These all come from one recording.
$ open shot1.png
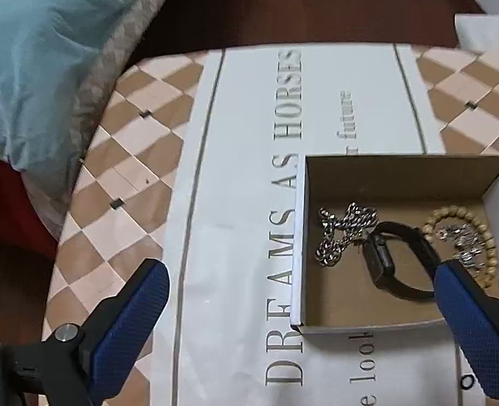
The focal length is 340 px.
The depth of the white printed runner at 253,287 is 10.7 inches.
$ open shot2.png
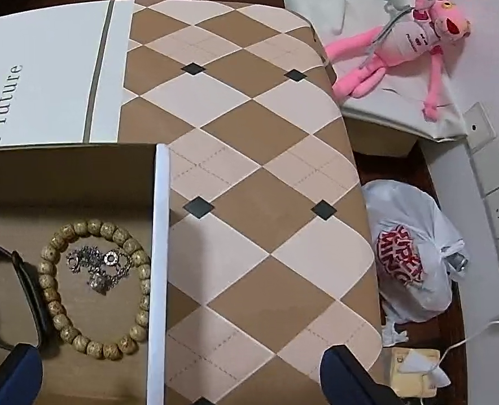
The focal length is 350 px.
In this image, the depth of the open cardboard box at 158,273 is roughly 4.9 inches.
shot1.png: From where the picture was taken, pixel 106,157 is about 14.3 inches away.
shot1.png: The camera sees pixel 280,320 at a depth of 10.1 inches.
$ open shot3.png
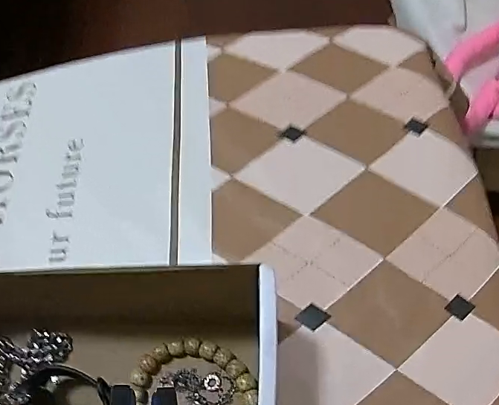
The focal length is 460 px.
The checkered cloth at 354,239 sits 10.0 inches from the camera.
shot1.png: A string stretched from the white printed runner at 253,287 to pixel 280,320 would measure 1.4 inches.
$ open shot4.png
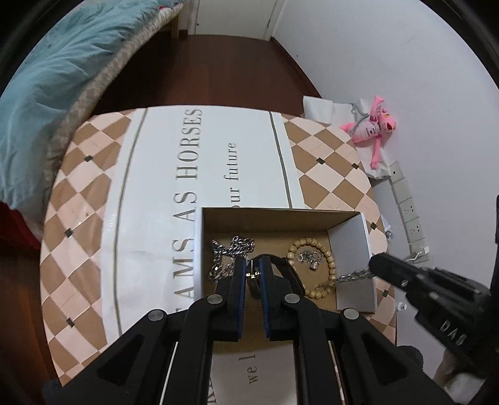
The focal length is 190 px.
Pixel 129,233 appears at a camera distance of 7.7 inches.
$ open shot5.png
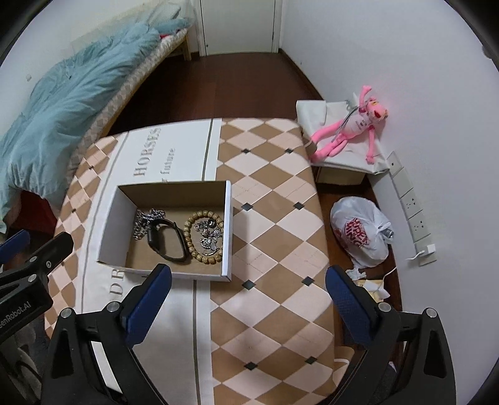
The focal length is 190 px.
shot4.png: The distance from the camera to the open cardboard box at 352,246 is 8.0 inches.
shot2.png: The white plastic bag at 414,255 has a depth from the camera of 21.4 inches.
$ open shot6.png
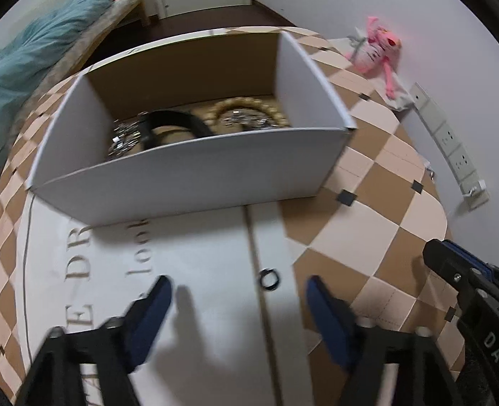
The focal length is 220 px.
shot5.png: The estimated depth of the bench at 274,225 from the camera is 11.5 inches.
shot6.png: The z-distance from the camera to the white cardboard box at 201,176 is 4.2 inches.
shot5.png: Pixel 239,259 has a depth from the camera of 10.6 inches.
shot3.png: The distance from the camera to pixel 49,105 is 13.4 inches.
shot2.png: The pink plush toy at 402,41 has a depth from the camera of 25.1 inches.
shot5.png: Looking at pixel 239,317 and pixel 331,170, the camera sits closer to pixel 239,317.
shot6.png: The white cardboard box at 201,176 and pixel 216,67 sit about 4.7 inches from each other.
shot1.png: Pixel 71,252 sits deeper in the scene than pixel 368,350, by 3.3 inches.
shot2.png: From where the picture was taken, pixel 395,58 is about 26.6 inches away.
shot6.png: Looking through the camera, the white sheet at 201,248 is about 5.4 inches away.
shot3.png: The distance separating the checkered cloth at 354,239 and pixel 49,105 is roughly 10.0 inches.
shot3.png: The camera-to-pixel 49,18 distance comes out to 47.7 inches.
